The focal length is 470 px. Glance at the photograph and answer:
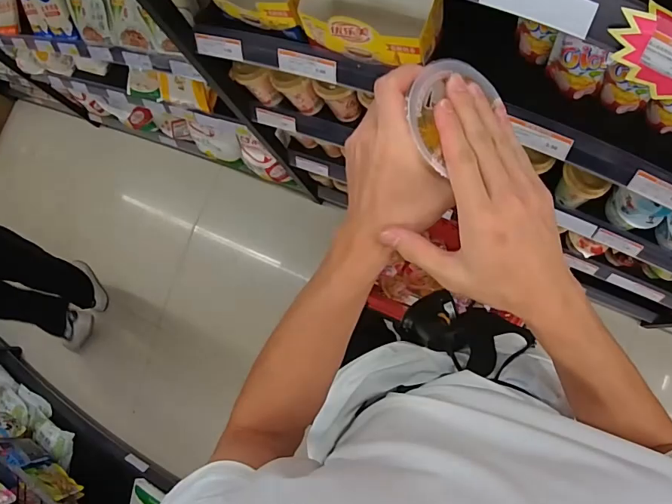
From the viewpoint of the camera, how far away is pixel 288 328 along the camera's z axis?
1.247ft

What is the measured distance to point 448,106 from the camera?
29.8 cm

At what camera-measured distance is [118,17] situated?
0.745 metres

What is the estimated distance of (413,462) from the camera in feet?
0.906

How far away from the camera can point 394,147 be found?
299 mm

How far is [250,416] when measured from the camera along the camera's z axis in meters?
0.388

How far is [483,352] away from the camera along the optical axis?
49.3 centimetres

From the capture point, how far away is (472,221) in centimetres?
29.3

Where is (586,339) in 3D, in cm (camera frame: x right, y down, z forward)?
(18.8, 6.6, 30.9)

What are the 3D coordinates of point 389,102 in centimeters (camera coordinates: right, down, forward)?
(3.2, -9.8, 29.3)

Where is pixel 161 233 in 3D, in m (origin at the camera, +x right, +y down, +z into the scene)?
(-0.651, -0.074, 1.631)

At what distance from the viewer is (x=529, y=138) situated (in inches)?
21.29
